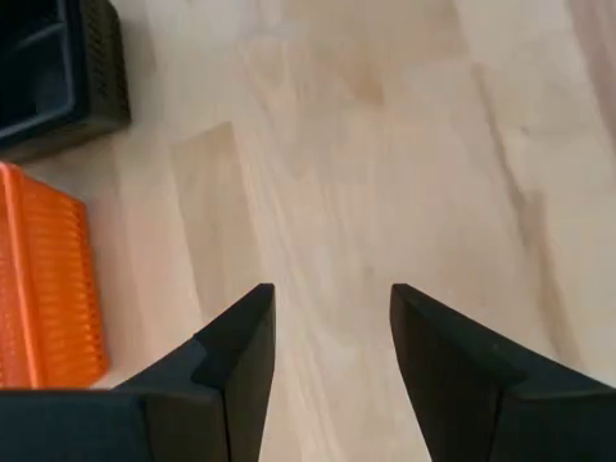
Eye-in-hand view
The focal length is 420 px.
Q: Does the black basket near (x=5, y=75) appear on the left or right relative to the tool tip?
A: Easy: left.
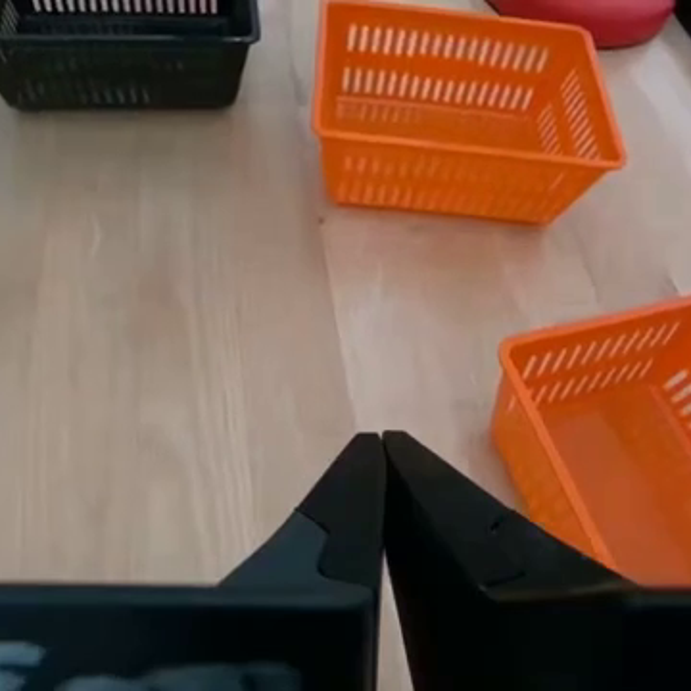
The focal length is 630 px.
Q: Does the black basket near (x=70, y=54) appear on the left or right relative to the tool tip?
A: Easy: left.
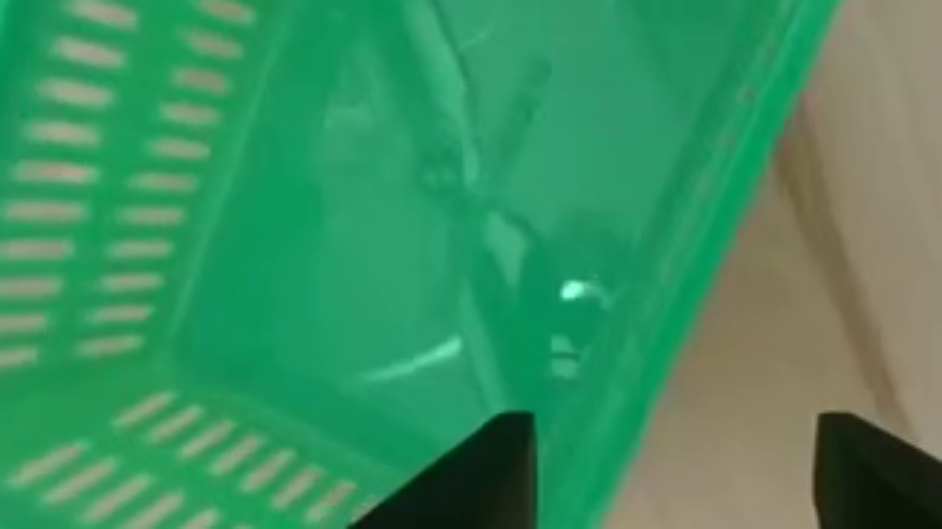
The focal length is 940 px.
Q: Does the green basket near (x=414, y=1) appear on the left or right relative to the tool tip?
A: Easy: left.
